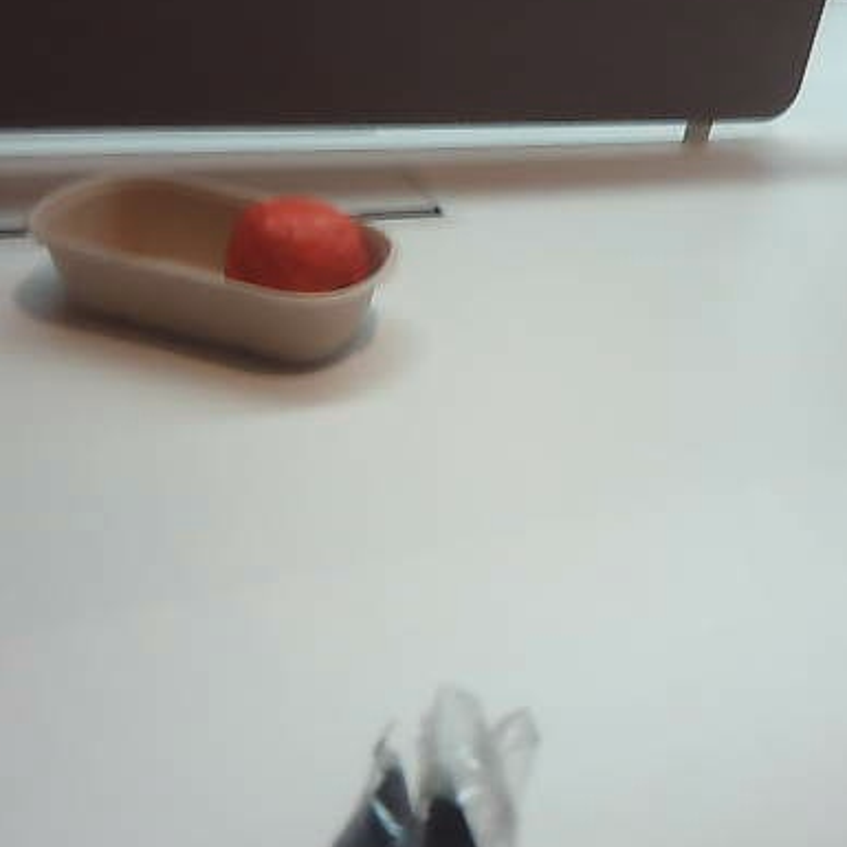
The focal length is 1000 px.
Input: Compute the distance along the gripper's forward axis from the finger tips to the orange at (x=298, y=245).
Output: Roughly 40.8 centimeters.
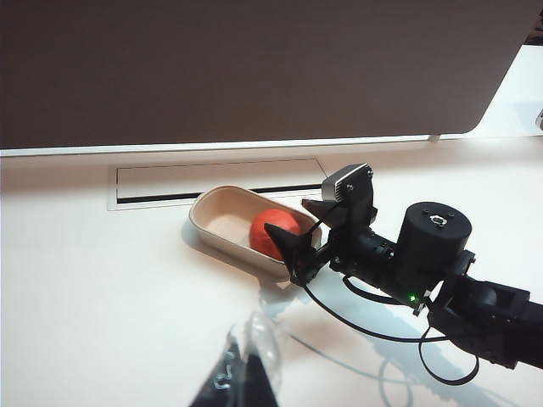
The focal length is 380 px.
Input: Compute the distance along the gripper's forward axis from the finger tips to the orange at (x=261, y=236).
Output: Roughly 37.4 centimeters.
